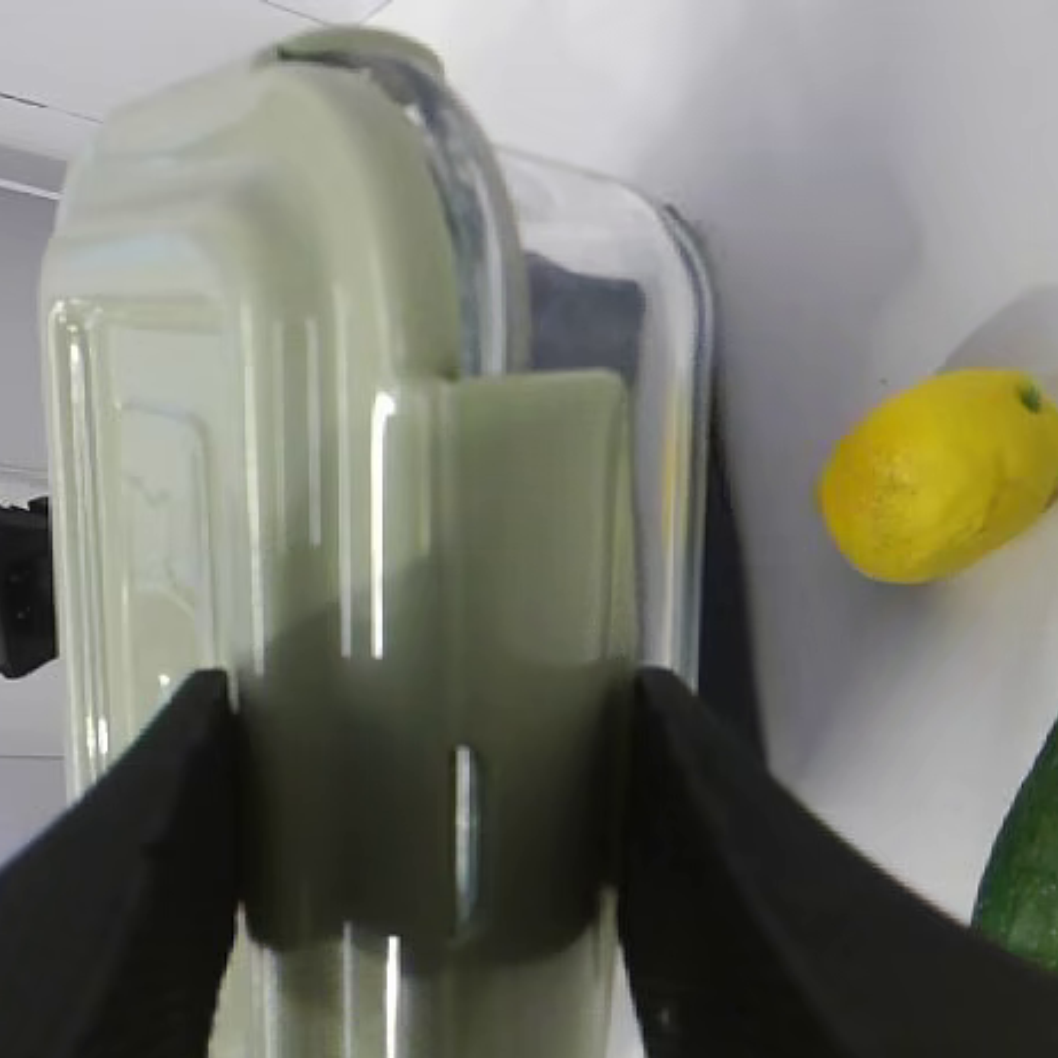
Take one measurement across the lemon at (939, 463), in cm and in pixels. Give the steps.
True size ≈ 4.5 cm
Edge pixels: (896, 394), (994, 549)
Size in pixels = sqrt((994 - 896)^2 + (549 - 394)^2) = 183 px
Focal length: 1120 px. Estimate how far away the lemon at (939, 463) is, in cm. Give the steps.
Depth = focal length * true size / size in pixels = 1120 * 4.5 / 183 = 27.5 cm
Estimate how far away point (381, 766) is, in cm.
9.5
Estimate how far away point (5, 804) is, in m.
1.396
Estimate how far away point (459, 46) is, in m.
0.694
